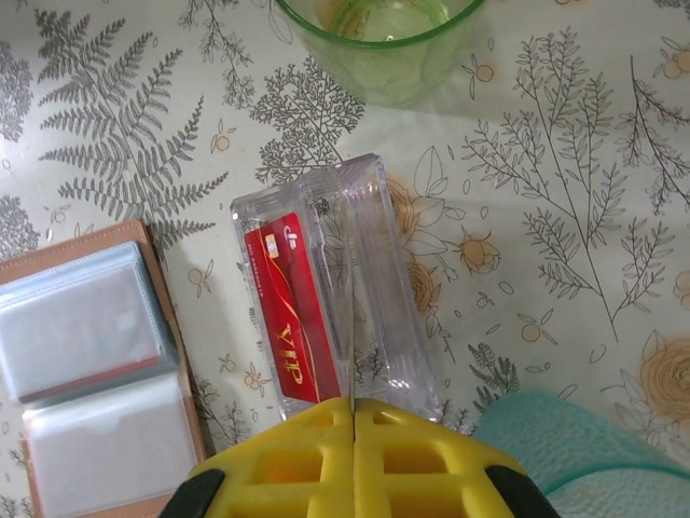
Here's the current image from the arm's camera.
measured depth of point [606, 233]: 21 cm
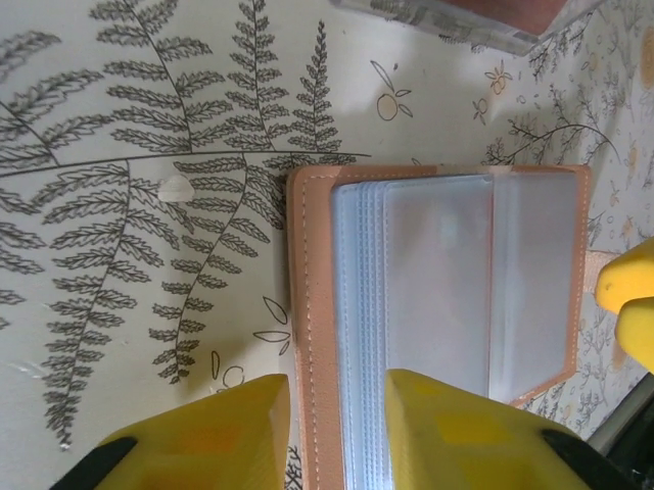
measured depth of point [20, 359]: 7 cm
